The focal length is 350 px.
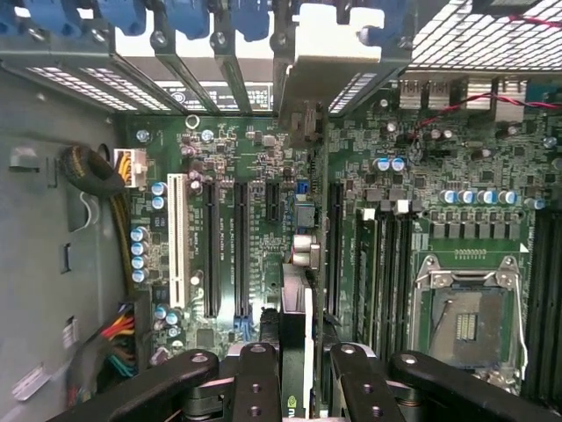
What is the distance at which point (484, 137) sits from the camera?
22.9 cm

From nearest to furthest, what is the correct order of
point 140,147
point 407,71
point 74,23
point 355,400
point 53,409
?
point 355,400
point 74,23
point 53,409
point 407,71
point 140,147

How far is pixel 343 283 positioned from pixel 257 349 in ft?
0.453

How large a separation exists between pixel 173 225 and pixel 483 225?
20.3 centimetres

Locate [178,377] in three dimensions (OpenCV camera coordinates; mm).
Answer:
(-26, 42, 89)

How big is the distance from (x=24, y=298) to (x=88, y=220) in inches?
2.12

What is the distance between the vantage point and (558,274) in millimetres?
238

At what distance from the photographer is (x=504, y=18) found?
5.06 inches

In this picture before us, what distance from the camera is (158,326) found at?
0.739 ft

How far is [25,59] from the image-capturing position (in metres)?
0.120

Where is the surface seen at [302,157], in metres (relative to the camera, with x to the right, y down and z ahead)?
(0.015, -0.038, 0.228)

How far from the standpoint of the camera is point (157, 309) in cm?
22.9

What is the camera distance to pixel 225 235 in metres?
0.231

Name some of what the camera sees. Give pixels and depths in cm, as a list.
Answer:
- gpu [295,344]: 12.4 cm

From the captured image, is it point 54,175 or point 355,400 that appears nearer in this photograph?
point 355,400

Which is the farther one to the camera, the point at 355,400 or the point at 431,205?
the point at 431,205

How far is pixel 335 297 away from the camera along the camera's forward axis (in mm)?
235

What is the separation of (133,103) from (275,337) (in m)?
0.148
